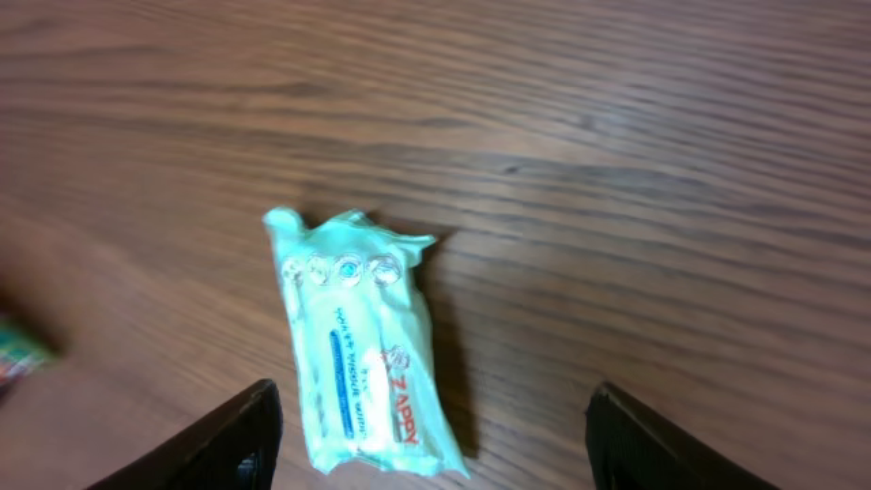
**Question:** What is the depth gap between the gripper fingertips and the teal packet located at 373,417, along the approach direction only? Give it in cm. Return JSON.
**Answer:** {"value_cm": 6.4}

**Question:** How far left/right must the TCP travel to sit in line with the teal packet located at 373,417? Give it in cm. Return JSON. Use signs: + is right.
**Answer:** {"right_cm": -2.4}

